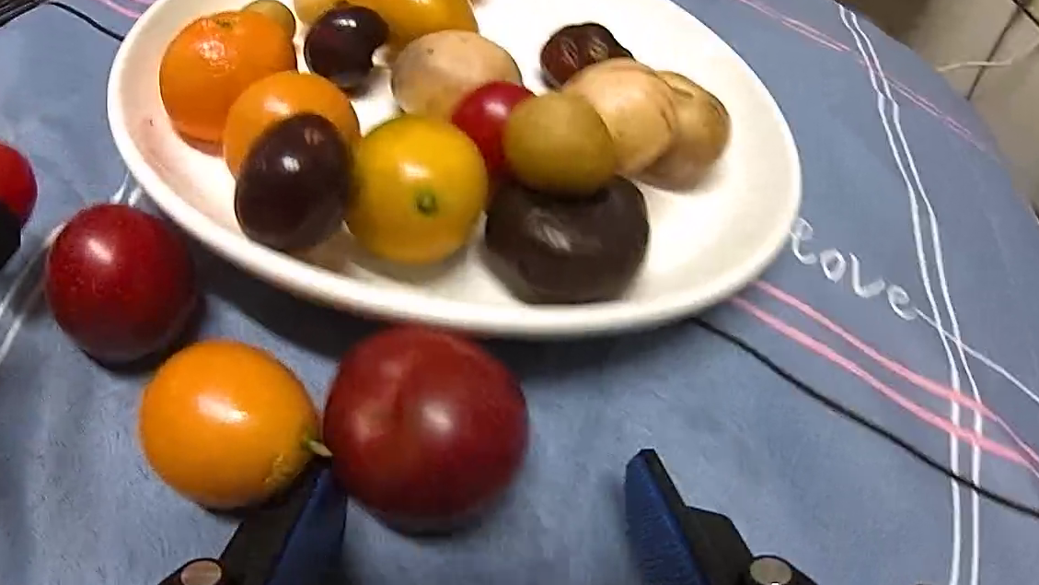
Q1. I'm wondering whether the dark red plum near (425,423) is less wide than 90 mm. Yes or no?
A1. yes

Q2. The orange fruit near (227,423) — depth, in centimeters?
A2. ~9.4 cm

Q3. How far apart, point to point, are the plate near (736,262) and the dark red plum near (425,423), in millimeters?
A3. ~97 mm

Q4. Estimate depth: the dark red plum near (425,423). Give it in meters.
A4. ~0.097 m

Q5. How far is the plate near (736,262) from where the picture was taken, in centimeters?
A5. ~14.3 cm

